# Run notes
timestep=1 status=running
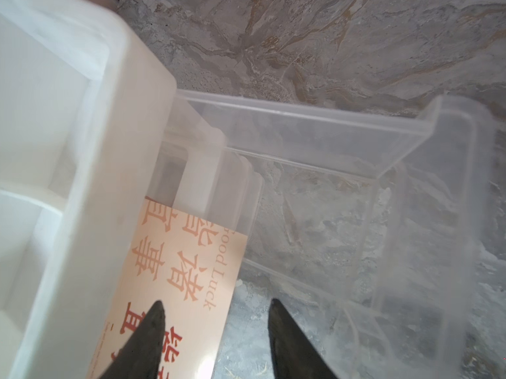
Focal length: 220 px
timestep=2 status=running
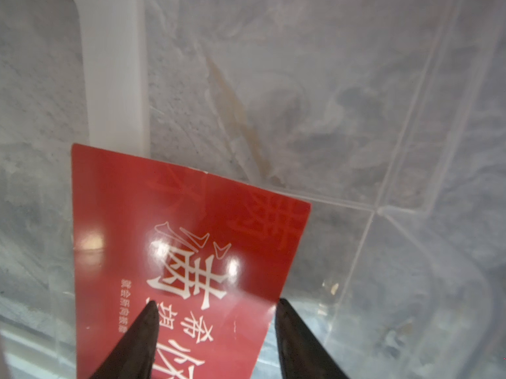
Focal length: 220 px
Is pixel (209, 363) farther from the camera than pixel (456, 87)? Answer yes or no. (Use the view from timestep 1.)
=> no
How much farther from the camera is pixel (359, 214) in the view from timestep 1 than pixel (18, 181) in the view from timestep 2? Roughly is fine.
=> 15 centimeters
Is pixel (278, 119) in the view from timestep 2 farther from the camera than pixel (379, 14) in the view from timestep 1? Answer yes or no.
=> no
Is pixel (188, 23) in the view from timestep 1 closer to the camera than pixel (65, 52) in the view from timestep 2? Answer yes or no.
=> no
